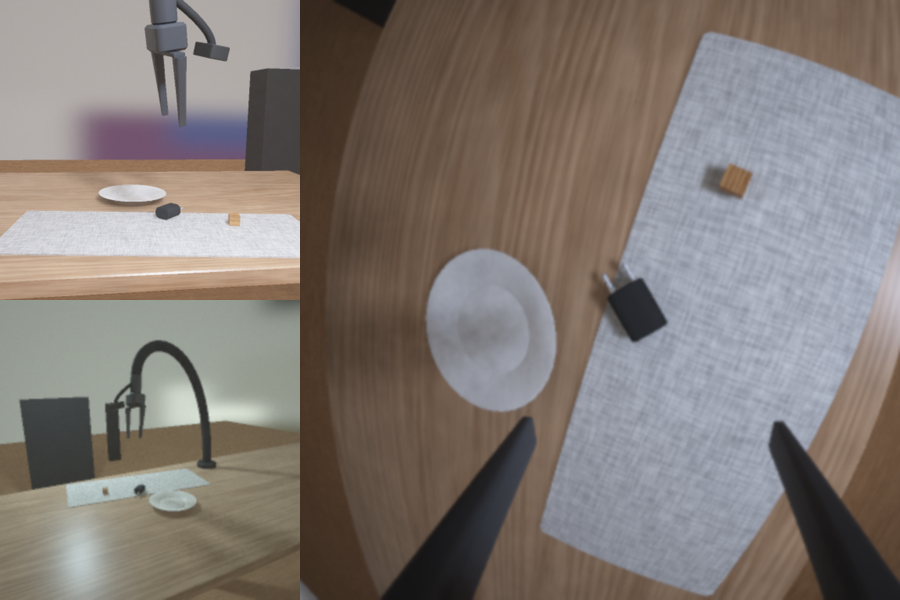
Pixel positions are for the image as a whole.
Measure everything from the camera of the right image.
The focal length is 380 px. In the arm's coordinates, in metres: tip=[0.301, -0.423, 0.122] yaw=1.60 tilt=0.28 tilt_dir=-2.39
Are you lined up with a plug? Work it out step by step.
Plug: pixel (635, 307)
Where the gripper would land: (698, 329)
Gap right in the picture ~ -0.046 m
Gap up in the picture ~ 0.019 m
Picture right, in the arm's axes = (cos(yaw), sin(yaw)) = (cos(1.60), sin(1.60)) = (-0.029, 1.000)
Picture up, in the arm's axes = (-sin(yaw), cos(yaw)) = (-1.000, -0.029)
Move = gap right * picture right + gap up * picture up = -0.046 * (-0.029, 1.000) + 0.019 * (-1.000, -0.029) = (-0.018, -0.047) m
New position = tip + move = (0.301, -0.423) + (-0.018, -0.047) = (0.283, -0.470) m
Distance to move = sqrt((-0.018)**2 + (-0.047)**2) = 0.050 m
Lined up (within 0.02 m)? 0.050 >= 0.02, so no
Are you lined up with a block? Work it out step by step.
Block: pixel (735, 180)
Where the gripper would land: (698, 329)
Gap right in the picture ~ 0.026 m
Gap up in the picture ~ 0.115 m
Picture right, in the arm's axes = (cos(yaw), sin(yaw)) = (cos(1.60), sin(1.60)) = (-0.029, 1.000)
Picture up, in the arm's axes = (-sin(yaw), cos(yaw)) = (-1.000, -0.029)
Move = gap right * picture right + gap up * picture up = 0.026 * (-0.029, 1.000) + 0.115 * (-1.000, -0.029) = (-0.116, 0.023) m
New position = tip + move = (0.301, -0.423) + (-0.116, 0.023) = (0.185, -0.400) m
Distance to move = sqrt((-0.116)**2 + 0.023**2) = 0.118 m
Lined up (within 0.02 m)? 0.118 >= 0.02, so no
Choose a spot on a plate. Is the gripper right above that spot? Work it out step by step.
Plate: pixel (490, 330)
Where the gripper would land: (698, 329)
Gap right in the picture ~ -0.195 m
Gap up in the picture ~ -0.012 m
Picture right, in the arm's axes = (cos(yaw), sin(yaw)) = (cos(1.60), sin(1.60)) = (-0.029, 1.000)
Picture up, in the arm's axes = (-sin(yaw), cos(yaw)) = (-1.000, -0.029)
Move = gap right * picture right + gap up * picture up = -0.195 * (-0.029, 1.000) + (-0.012) * (-1.000, -0.029) = (0.018, -0.195) m
New position = tip + move = (0.301, -0.423) + (0.018, -0.195) = (0.319, -0.618) m
Distance to move = sqrt(0.018**2 + (-0.195)**2) = 0.196 m
Lined up (within 0.02 m)? 0.196 >= 0.02, so no
